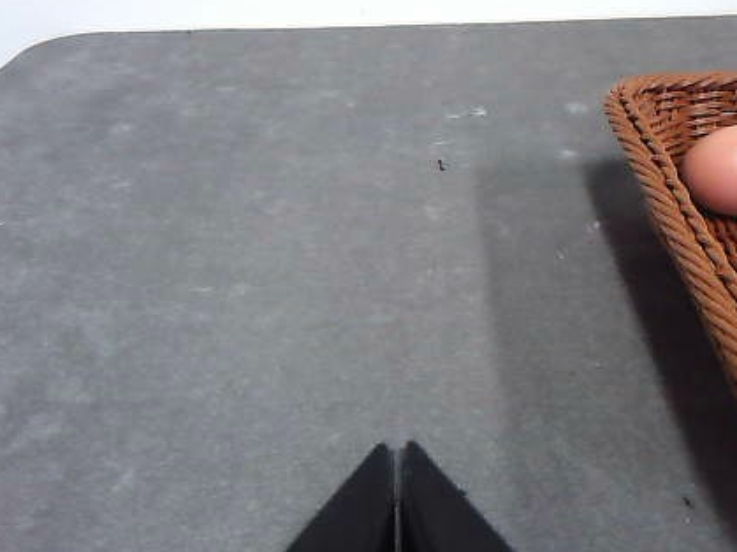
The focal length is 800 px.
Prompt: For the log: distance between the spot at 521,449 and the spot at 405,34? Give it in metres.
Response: 0.485

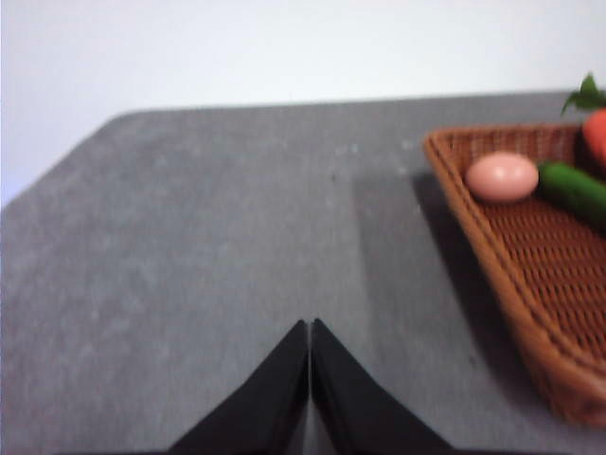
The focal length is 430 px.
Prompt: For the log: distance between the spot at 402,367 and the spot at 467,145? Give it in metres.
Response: 0.231

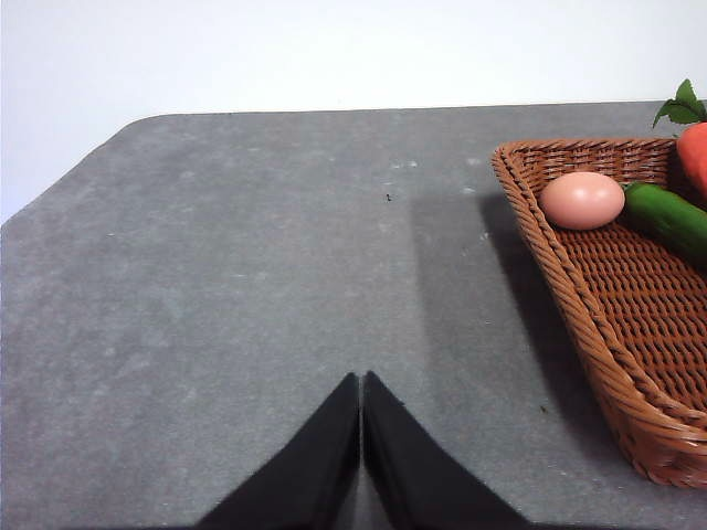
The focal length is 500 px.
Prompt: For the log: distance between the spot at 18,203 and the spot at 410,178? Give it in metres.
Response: 0.628

